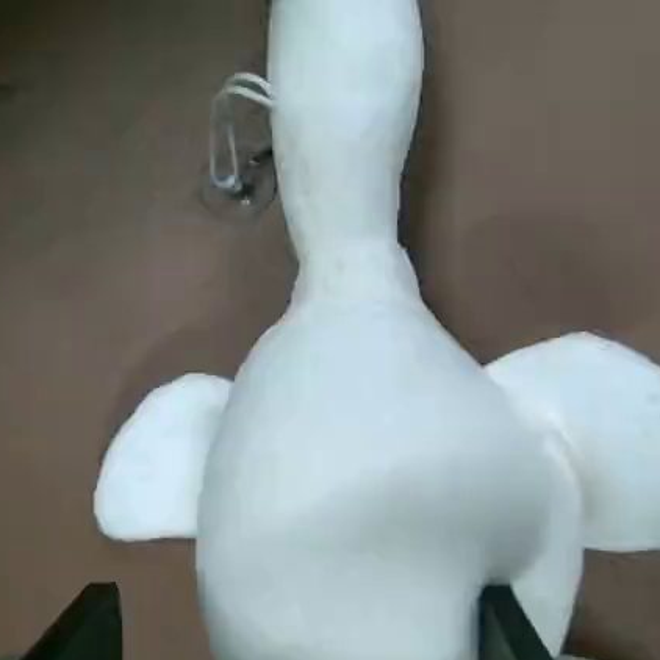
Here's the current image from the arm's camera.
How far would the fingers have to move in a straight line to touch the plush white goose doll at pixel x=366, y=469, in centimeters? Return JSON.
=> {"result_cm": 4.2}
